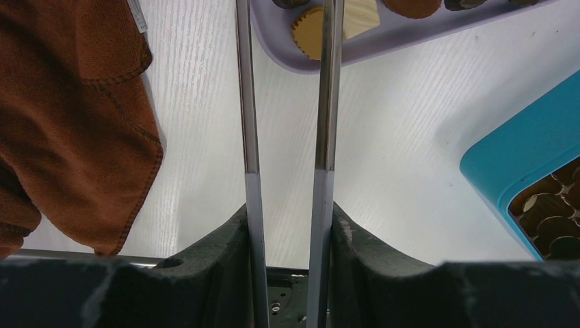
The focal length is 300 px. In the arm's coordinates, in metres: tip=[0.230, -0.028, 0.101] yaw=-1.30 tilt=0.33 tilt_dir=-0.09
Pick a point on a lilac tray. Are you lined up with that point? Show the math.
Lilac tray: pixel (401, 32)
Spot straight below the gripper: (277, 123)
Error right in the picture ≈ 0.085 m
Error up in the picture ≈ 0.064 m
Picture right, in the arm's axes = (cos(yaw), sin(yaw)) = (cos(-1.30), sin(-1.30)) = (0.267, -0.964)
Picture up, in the arm's axes = (-sin(yaw), cos(yaw)) = (0.964, 0.267)
Move = error right × picture right + error up × picture up = 0.085 × (0.267, -0.964) + 0.064 × (0.964, 0.267) = (0.084, -0.065) m
Target = tip + move = (0.230, -0.028) + (0.084, -0.065) = (0.314, -0.093) m
Distance to move = √(0.084² + (-0.065)²) = 0.106 m
Lined up (within 0.02 m)? 0.106 ≥ 0.02, so no
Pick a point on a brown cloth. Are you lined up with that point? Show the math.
Brown cloth: pixel (81, 152)
Spot straight below the gripper: (277, 123)
Error right in the picture ≈ -0.127 m
Error up in the picture ≈ 0.003 m
Picture right, in the arm's axes = (cos(yaw), sin(yaw)) = (cos(-1.30), sin(-1.30)) = (0.267, -0.964)
Picture up, in the arm's axes = (-sin(yaw), cos(yaw)) = (0.964, 0.267)
Move = error right × picture right + error up × picture up = -0.127 × (0.267, -0.964) + 0.003 × (0.964, 0.267) = (-0.031, 0.123) m
Target = tip + move = (0.230, -0.028) + (-0.031, 0.123) = (0.199, 0.095) m
Distance to move = √((-0.031)² + 0.123²) = 0.127 m
Lined up (within 0.02 m)? 0.127 ≥ 0.02, so no
